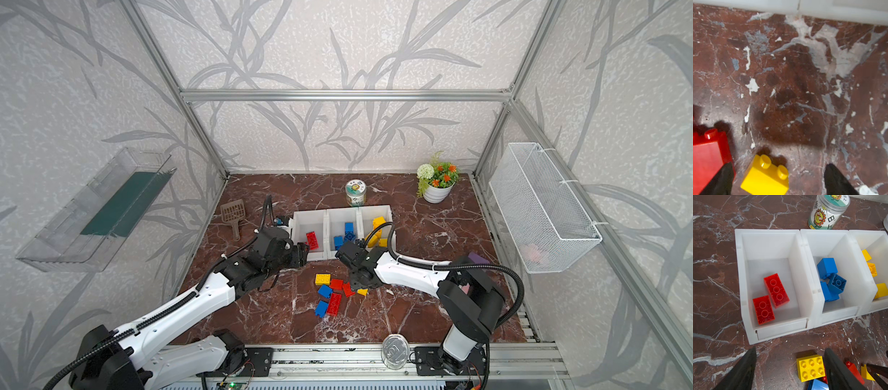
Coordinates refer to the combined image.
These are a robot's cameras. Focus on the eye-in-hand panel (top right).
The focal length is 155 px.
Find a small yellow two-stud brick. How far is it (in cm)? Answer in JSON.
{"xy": [764, 181], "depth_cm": 11.5}
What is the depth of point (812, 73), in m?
0.12
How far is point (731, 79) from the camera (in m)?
0.12
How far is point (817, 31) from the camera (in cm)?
11.2
